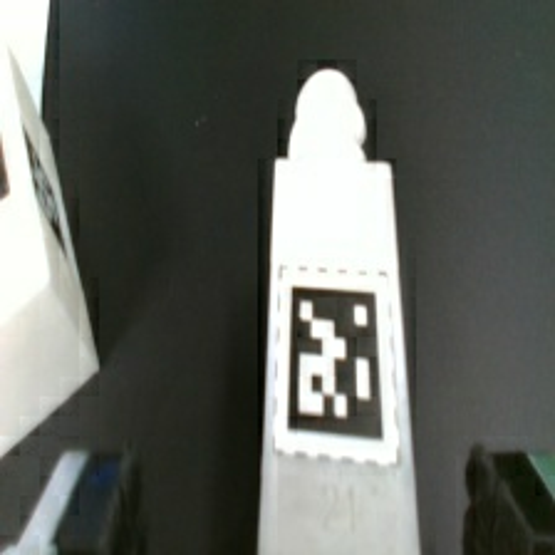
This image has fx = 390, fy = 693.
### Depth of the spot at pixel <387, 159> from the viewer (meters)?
About 0.14 meters.

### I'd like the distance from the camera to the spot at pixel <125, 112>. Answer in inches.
About 6 inches.

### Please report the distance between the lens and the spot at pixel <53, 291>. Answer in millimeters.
About 94 millimeters.

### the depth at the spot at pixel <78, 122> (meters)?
About 0.15 meters.

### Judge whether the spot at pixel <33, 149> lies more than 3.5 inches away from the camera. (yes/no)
Yes.

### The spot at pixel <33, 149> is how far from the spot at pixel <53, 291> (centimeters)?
About 3 centimeters.

